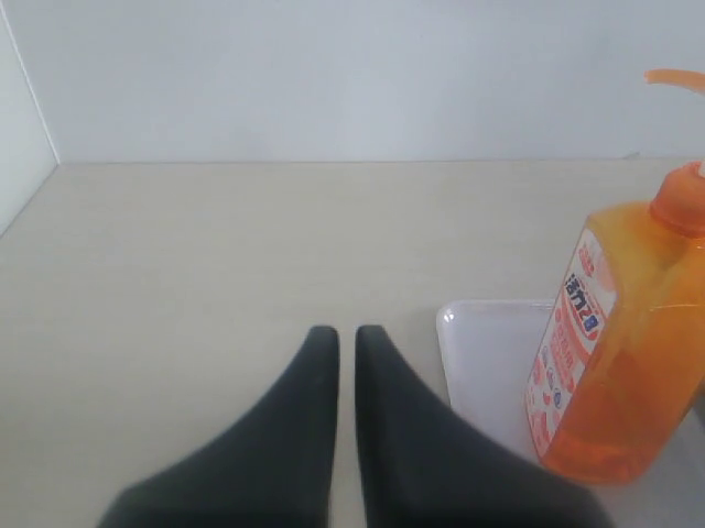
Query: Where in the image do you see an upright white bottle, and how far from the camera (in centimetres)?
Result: not in the image
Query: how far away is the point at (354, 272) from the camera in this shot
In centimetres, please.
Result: 58.7 centimetres
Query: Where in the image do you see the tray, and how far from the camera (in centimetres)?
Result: (490, 353), 49.5 centimetres
